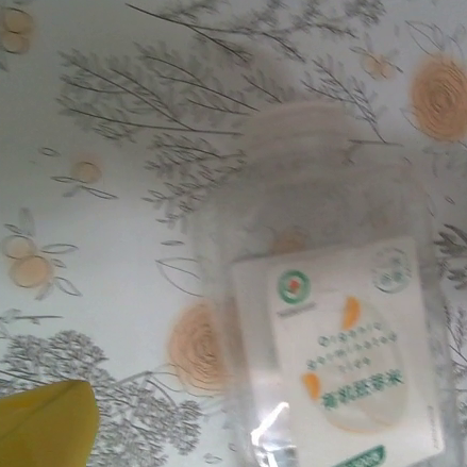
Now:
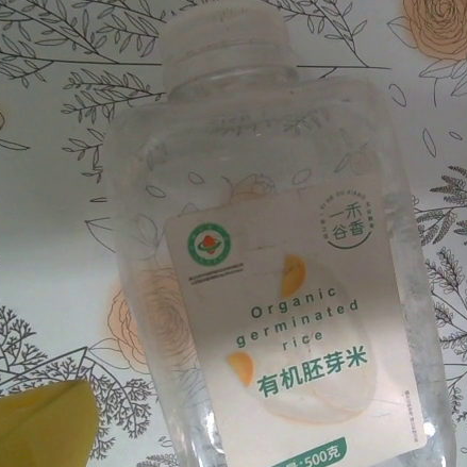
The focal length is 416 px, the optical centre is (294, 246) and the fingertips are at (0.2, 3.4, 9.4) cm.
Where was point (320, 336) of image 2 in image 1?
[368, 361]
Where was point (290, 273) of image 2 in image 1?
[349, 311]
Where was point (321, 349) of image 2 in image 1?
[368, 371]
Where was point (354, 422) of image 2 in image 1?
[391, 432]
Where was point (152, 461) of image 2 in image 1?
out of view
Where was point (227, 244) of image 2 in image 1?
[306, 287]
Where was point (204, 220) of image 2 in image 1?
[292, 268]
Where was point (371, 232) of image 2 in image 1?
[409, 280]
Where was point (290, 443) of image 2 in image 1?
[344, 449]
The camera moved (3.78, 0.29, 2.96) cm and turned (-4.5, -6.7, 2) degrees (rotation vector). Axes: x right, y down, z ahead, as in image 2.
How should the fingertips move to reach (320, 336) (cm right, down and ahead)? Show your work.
Same point in image 1: (368, 361)
Lens distortion: small
Without the rotation = (368, 361) rotated by (4.5, 6.7, -2) degrees = (421, 326)
Disparity in x = 421 - 320 = 101 px
Pixels from centre = 421 - 294 = 127 px
Depth = (focal length × move right - pixels from centre × move ahead) / disparity = (416 × 3.78 - 127 × 2.96) / 101 = (1572.48 - 375.92) / 101 = 1196.56 / 101 = 11.8 cm
Right of the camera = (x - centre x) × depth / focal length = (320 - 294) × 11.8 / 416 = 0.7 cm
Down from the camera = (y - centre y) × depth / focal length = (336 - 246) × 11.8 / 416 = 2.6 cm
Offset = (right, down, depth) - fingertips = (0.7, 2.6, 11.8) - (0.2, 3.4, 9.4) = (0.5, -0.8, 2.4) cm
Between the fingers? no
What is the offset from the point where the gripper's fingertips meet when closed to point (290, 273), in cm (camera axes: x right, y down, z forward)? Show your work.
Same point in image 1: (349, 311)
Lens distortion: small
Without the rotation = (349, 311) rotated by (4.5, 6.7, -2) degrees = (401, 276)
Disparity in x = 401 - 290 = 111 px
Pixels from centre = 401 - 294 = 107 px
Depth = (focal length × move right - pixels from centre × move ahead) / disparity = (416 × 3.78 - 107 × 2.96) / 111 = (1572.48 - 316.72) / 111 = 1255.76 / 111 = 11.3 cm
Right of the camera = (x - centre x) × depth / focal length = (290 - 294) × 11.3 / 416 = -0.1 cm
Down from the camera = (y - centre y) × depth / focal length = (273 - 246) × 11.3 / 416 = 0.7 cm
Offset = (right, down, depth) - fingertips = (-0.1, 0.7, 11.3) - (0.2, 3.4, 9.4) = (-0.3, -2.7, 1.9) cm
Between the fingers? no
